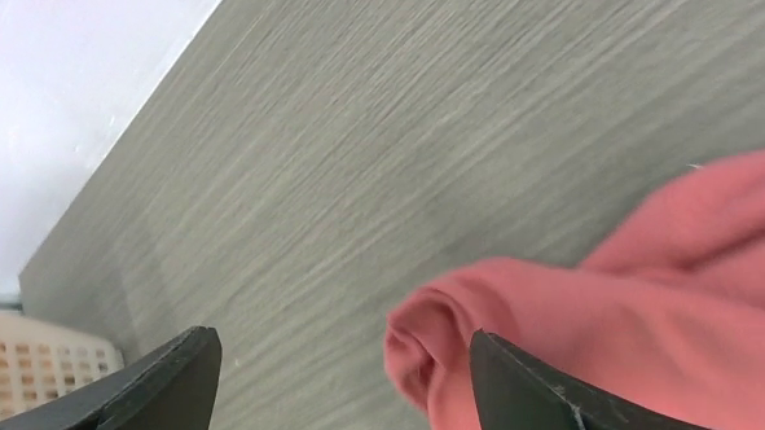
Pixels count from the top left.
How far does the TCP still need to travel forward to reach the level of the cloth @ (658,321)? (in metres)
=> 0.014 metres.
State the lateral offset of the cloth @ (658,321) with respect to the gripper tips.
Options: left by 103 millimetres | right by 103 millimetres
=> right by 103 millimetres
